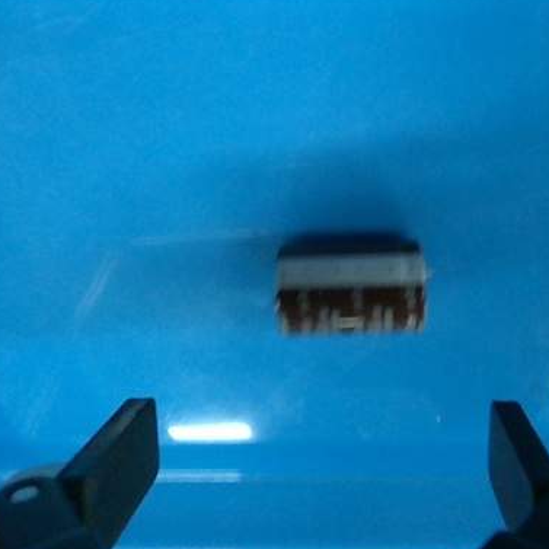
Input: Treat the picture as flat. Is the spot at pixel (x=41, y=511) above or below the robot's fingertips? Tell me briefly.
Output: The spot at pixel (x=41, y=511) appears below the robot's fingertips in the picture.
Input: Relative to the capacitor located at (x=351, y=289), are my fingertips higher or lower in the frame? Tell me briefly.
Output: The fingertips are lower in the frame.
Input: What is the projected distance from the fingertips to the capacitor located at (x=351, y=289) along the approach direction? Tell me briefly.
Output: 1.5 cm in the pointing direction.
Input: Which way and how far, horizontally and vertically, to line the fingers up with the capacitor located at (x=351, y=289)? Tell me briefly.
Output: I'd say 0.8 cm right and 3.9 cm up.
